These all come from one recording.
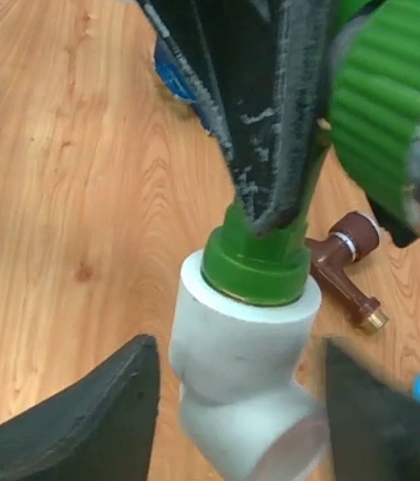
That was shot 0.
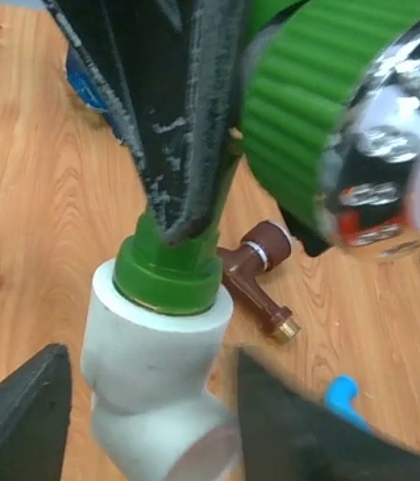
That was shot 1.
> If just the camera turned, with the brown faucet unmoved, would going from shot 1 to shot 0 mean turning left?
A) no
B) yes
B) yes
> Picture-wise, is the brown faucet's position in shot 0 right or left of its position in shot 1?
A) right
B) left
A) right
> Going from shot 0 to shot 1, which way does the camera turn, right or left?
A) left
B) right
B) right
